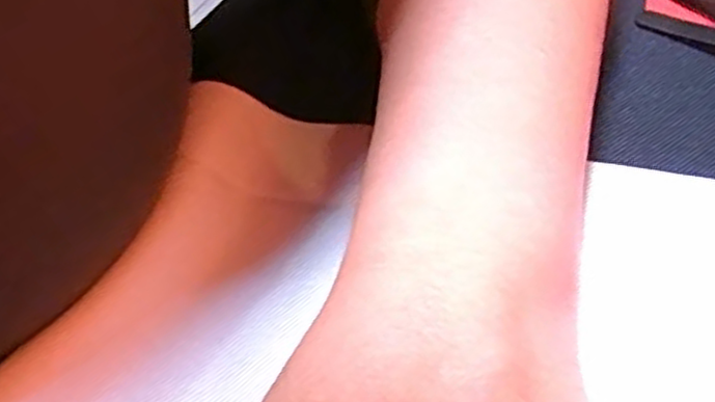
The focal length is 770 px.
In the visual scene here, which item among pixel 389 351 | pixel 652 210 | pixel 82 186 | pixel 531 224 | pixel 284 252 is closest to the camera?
pixel 389 351

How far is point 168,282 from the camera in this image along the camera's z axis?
0.703 ft

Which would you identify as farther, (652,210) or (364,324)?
(652,210)

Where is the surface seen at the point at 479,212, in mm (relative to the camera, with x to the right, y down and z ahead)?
(26, 2, 164)

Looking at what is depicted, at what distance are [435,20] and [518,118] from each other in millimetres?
38

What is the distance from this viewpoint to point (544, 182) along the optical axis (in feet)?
0.569

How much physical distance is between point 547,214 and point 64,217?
4.73 inches

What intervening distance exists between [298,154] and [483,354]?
0.119 meters

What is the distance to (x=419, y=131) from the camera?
0.591 ft

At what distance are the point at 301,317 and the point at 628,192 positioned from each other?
0.109 meters

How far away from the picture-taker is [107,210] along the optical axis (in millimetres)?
207

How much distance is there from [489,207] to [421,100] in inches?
1.40

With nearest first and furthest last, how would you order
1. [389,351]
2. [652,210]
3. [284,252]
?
[389,351] < [284,252] < [652,210]

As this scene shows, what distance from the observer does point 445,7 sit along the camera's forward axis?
0.664 feet

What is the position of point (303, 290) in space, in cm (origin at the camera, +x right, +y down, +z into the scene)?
(-1.5, 2.5, 21.3)

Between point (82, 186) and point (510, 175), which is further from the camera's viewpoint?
point (82, 186)

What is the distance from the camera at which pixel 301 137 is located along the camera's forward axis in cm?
24.8

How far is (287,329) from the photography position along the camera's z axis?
0.680 ft

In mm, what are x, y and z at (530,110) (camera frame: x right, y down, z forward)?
(41, -21, 185)

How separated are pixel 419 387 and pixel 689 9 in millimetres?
196

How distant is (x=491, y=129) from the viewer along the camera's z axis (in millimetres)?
179

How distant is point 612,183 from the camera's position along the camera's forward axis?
0.235m

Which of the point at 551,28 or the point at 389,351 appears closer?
the point at 389,351
